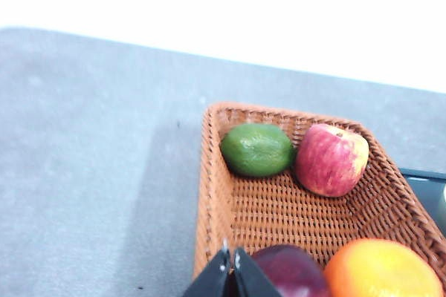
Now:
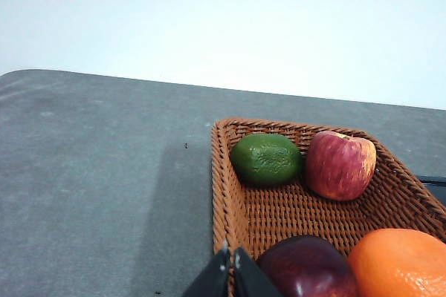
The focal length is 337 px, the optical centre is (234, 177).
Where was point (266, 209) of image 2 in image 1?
[253, 202]
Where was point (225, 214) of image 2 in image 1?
[209, 217]
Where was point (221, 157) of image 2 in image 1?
[210, 150]
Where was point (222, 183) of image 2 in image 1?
[209, 182]
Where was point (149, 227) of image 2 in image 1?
[135, 216]
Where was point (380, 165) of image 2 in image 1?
[372, 162]
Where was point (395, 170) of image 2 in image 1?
[386, 170]
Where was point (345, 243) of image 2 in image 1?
[328, 242]
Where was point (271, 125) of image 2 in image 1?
[266, 113]
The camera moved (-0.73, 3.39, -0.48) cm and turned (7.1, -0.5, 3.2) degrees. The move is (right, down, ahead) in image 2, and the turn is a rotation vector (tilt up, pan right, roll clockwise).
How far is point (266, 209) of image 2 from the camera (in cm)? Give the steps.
Match in image 1: (253, 202)
Lens distortion: small
With the camera's turn undone = (253, 202) rotated by (-7.1, 0.5, -3.2) degrees = (259, 243)
Parallax in y = 243 - 209 = 34 px
Pixels from centre = 243 - 177 = 66 px
Depth = (focal length × move down - pixels from centre × move ahead) / parallax = (337 × 3.39 - 66 × (-0.48)) / 34 = (1142.43 - (-31.68)) / 34 = 1174.11 / 34 = 34.5 cm
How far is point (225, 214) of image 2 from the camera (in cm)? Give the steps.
Match in image 1: (209, 217)
Lens distortion: small
With the camera's turn undone = (209, 217) rotated by (-7.1, 0.5, -3.2) degrees = (215, 261)
Parallax in y = 261 - 214 = 47 px
Pixels from centre = 261 - 177 = 84 px
Depth = (focal length × move down - pixels from centre × move ahead) / parallax = (337 × 3.39 - 84 × (-0.48)) / 47 = (1142.43 - (-40.32)) / 47 = 1182.75 / 47 = 25.2 cm
